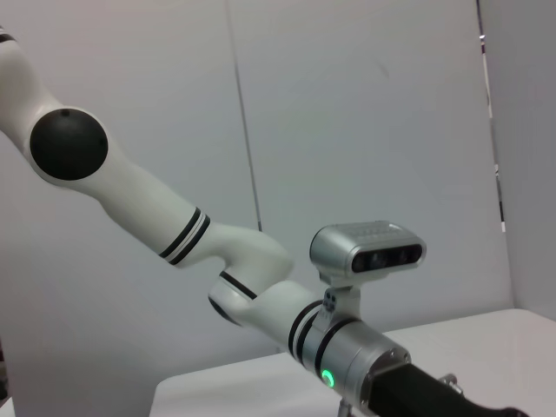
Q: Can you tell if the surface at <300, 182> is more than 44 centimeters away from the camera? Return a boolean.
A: true
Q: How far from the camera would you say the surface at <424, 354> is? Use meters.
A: 0.829 meters
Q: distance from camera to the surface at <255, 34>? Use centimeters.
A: 84.2 centimeters
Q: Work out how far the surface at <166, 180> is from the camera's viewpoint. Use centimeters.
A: 83.7 centimeters
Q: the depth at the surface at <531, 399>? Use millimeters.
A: 654 millimeters
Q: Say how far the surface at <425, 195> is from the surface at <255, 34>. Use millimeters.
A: 399 millimeters
